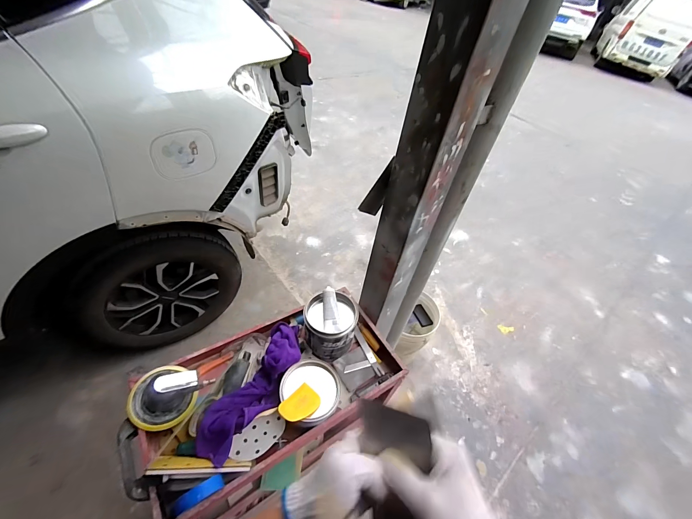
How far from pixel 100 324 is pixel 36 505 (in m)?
0.62

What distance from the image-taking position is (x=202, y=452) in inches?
25.00

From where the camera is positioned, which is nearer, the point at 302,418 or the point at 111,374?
the point at 302,418

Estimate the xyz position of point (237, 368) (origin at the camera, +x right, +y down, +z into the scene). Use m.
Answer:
(-0.284, 0.285, 0.774)

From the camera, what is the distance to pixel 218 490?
602 millimetres

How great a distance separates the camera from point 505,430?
1448mm

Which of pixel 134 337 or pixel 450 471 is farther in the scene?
pixel 134 337

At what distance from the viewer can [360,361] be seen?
89.6cm

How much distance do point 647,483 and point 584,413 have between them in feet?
1.07

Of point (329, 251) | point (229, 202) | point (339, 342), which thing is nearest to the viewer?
point (339, 342)

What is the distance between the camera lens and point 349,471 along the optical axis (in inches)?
11.07

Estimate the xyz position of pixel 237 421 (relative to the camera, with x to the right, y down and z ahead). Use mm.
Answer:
(-237, 354, 646)

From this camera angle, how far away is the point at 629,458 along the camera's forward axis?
1.40 metres

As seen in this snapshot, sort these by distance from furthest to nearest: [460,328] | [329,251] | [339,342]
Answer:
[329,251] → [460,328] → [339,342]

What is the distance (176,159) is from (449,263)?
183.6 centimetres

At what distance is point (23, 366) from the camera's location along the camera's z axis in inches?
48.64

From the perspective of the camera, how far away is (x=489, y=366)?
1674mm

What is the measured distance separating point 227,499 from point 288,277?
1462 millimetres

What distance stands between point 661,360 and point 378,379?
2.02 metres

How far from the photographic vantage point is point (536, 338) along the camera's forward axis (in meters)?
1.82

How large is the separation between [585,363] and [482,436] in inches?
33.05

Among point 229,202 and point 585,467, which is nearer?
point 229,202

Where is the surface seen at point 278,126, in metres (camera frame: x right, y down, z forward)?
(-0.269, -0.530, 1.181)
